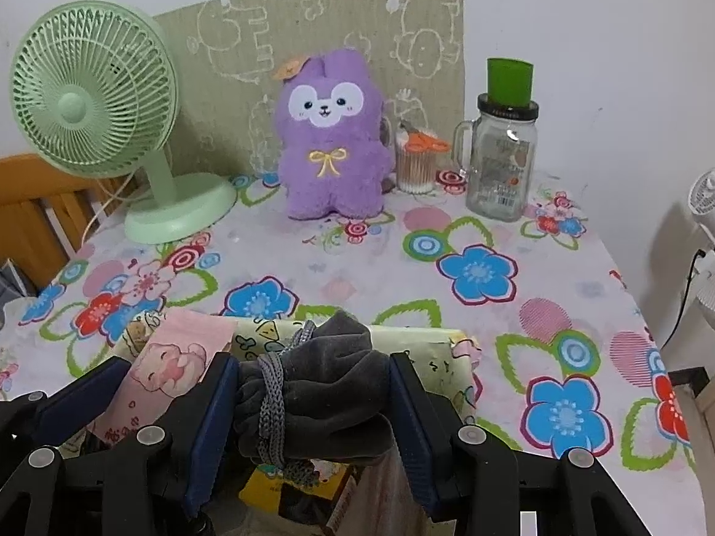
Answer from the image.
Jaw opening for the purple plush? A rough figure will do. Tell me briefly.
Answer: Best guess: 12 cm.
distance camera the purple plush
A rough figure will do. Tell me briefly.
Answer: 42 cm or so.
